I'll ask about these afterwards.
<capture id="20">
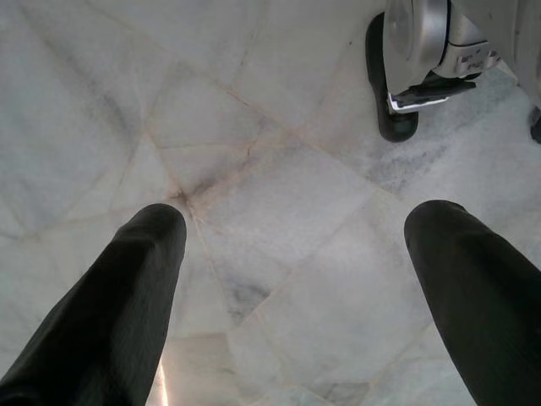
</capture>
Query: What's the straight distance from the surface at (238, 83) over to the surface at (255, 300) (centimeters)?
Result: 41.5 centimeters
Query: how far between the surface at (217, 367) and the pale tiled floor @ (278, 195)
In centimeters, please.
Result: 43.1 centimeters
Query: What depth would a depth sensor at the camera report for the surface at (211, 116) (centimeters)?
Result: 59.4 centimeters
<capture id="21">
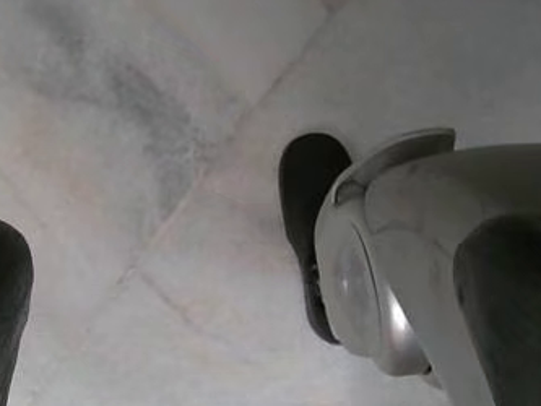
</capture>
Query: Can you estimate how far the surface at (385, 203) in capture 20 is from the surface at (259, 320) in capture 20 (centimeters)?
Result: 34.6 centimeters
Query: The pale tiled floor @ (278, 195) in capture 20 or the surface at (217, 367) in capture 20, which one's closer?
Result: the pale tiled floor @ (278, 195) in capture 20
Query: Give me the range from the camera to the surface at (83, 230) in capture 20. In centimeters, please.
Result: 71.1 centimeters
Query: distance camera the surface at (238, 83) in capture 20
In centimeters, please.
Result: 57.2 centimeters
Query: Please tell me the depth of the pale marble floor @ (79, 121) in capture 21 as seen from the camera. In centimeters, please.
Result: 59.9 centimeters
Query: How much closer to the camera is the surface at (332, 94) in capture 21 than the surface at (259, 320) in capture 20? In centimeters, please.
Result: 10.3 centimeters
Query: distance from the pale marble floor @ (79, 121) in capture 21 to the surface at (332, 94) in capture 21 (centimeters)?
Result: 23.3 centimeters
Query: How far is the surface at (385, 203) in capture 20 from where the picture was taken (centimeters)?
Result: 60.1 centimeters
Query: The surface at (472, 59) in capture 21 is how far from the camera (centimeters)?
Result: 60.5 centimeters
